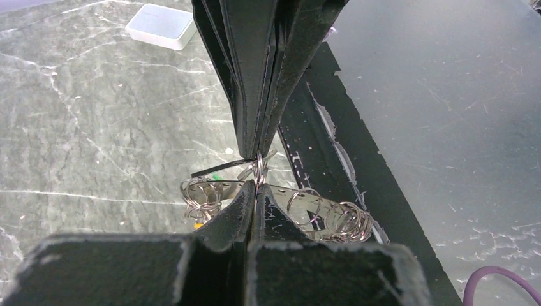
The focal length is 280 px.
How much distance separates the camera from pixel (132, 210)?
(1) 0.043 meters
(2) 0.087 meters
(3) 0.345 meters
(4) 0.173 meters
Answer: (3) 0.345 meters
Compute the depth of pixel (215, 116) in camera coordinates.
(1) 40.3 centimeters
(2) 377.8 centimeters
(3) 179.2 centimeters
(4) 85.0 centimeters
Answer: (1) 40.3 centimeters
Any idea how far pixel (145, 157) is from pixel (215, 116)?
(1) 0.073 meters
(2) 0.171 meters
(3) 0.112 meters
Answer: (3) 0.112 meters
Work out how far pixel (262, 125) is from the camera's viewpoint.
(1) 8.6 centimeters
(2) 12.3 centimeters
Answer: (2) 12.3 centimeters
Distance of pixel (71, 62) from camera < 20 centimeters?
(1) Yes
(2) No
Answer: (2) No
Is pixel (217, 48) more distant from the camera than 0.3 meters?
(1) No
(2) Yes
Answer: (1) No
